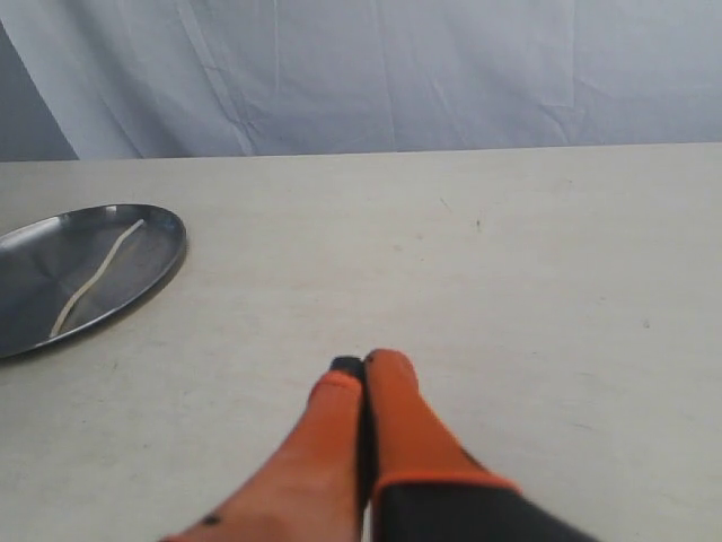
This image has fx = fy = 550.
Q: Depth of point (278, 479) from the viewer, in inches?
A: Point (278, 479) is at a depth of 2.9 inches.
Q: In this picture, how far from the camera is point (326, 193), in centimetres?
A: From the lens, point (326, 193) is about 63.5 centimetres away.
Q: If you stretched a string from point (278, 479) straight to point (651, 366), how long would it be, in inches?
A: A string stretched from point (278, 479) to point (651, 366) would measure 13.6 inches.
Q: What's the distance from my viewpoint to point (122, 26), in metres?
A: Measured from the camera, point (122, 26) is 0.901 metres away.
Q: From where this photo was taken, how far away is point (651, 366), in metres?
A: Point (651, 366) is at a depth of 0.353 metres.
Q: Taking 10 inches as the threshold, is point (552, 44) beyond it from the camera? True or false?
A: True.
